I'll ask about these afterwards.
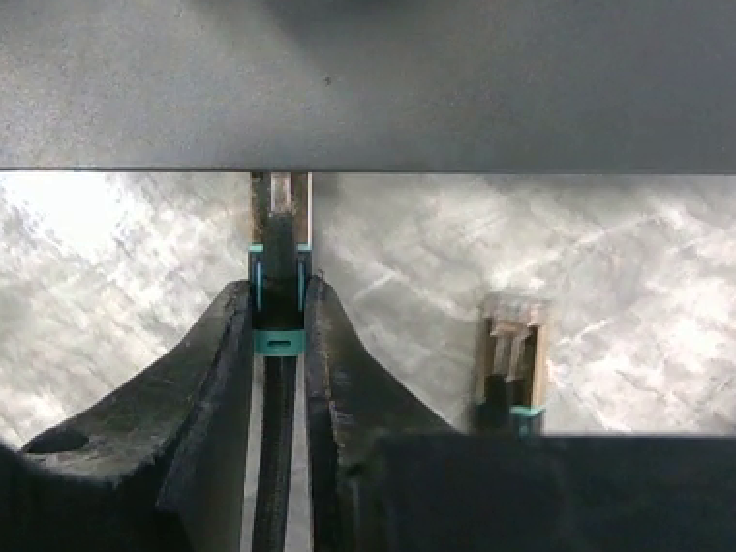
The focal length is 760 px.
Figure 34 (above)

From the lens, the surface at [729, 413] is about 6.9 inches away.
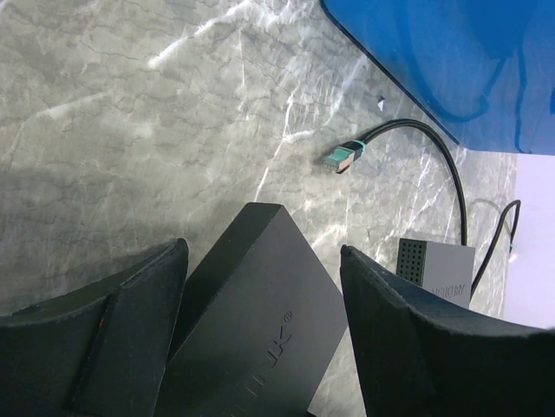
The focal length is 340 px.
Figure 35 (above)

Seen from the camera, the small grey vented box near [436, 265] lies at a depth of 12.5 inches.
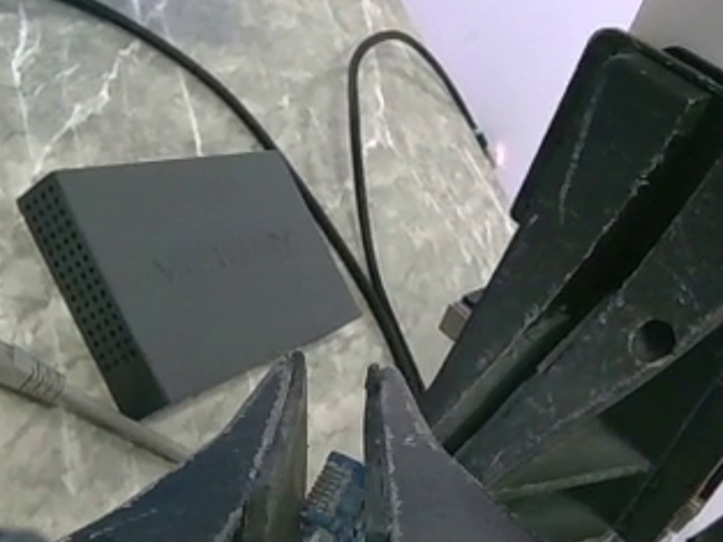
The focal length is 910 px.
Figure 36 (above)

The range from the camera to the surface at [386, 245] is 23.3 inches.
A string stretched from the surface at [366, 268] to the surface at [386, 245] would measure 1.7 inches.
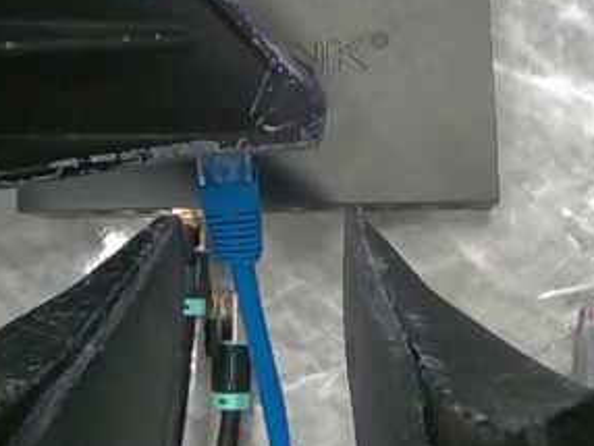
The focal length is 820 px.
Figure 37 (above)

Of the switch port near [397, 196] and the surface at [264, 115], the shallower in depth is the surface at [264, 115].
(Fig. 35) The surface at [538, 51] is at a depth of 7.6 inches.
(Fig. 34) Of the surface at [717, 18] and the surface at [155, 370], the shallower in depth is the surface at [155, 370].
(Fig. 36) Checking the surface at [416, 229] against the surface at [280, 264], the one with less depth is the surface at [280, 264].
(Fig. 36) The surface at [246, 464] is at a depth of 3.9 inches.
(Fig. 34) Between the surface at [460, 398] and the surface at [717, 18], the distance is 3.5 inches.
